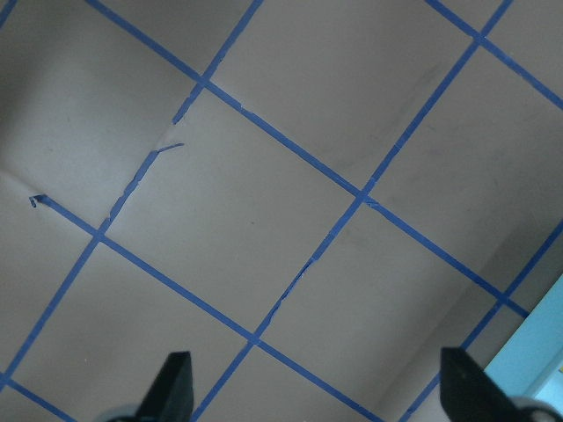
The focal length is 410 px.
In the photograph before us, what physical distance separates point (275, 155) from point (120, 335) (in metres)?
0.321

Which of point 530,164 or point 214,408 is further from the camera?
point 214,408

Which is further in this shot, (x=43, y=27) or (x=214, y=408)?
(x=214, y=408)

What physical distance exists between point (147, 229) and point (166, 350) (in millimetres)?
168

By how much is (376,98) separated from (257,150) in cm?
16.2

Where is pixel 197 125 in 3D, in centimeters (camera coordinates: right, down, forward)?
(-10.8, -10.8, 51.6)

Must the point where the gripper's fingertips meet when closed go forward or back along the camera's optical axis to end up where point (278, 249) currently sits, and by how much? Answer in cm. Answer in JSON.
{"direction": "forward", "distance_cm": 37.8}

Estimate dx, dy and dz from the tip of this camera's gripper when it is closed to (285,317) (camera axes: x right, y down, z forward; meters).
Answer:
(-0.009, 0.086, 0.392)

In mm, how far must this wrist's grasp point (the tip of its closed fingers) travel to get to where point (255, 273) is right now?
387

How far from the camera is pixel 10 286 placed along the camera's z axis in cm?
54.5

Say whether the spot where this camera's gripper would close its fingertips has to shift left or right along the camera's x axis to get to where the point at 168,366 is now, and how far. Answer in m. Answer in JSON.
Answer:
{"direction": "left", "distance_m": 0.049}

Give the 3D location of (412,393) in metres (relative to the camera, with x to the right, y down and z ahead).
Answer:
(0.179, 0.254, 0.568)

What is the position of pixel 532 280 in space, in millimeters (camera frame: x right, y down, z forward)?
(333, 92, 545)

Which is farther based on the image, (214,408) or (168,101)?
(214,408)

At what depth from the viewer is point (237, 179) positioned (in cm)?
52.6

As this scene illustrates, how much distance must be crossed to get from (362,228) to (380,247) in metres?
0.035

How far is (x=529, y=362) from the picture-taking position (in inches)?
19.53

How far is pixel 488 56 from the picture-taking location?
0.504 meters

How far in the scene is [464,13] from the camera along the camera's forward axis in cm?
49.6

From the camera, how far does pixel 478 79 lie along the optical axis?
0.507 meters

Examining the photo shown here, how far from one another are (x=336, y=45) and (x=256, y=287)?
0.324 meters

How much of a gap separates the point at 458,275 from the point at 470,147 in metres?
0.169

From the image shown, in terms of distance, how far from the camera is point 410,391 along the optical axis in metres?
0.568

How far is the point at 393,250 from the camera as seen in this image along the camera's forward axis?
53.9 cm

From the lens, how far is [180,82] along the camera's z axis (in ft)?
1.668
